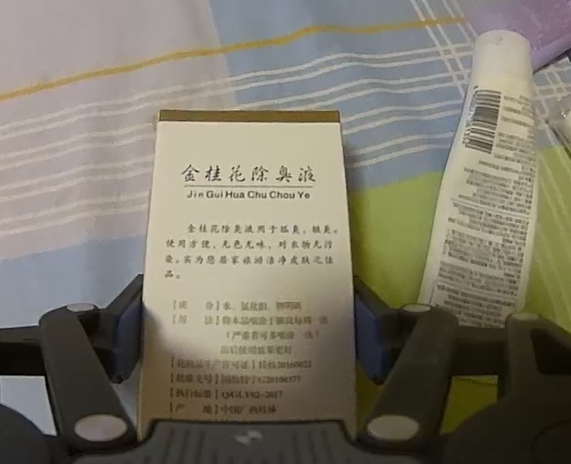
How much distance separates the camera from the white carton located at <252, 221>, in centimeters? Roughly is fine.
14cm.
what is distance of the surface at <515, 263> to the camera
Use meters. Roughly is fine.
0.17m.
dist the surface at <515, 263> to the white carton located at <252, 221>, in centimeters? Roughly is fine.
10cm.
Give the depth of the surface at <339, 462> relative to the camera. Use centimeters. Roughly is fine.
6cm.
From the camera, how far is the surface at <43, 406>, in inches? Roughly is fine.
6in.
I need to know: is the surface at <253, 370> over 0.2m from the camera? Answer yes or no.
No.
